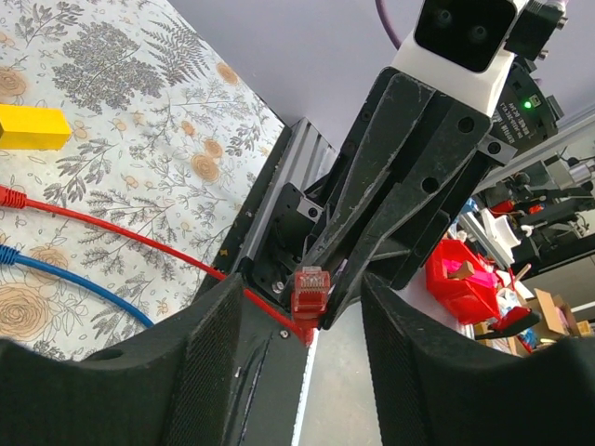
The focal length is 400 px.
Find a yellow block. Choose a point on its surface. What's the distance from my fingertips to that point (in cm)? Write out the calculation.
Where the fingertips would meet: pixel (302, 277), depth ≈ 14.9 cm
Yellow block: pixel (26, 127), depth ≈ 31.0 cm
Forward = object depth − fingertip depth = 31.0 − 14.9 = 16.1 cm
Right of the fingertips ≈ -21.9 cm
Down from the fingertips ≈ -9.7 cm
Total distance = √(forward² + right² + down²) = √(16.1² + (-21.9)² + (-9.7)²) = 28.9 cm
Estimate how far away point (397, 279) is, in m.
0.218
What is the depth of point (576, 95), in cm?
64.4
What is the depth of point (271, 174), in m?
0.586
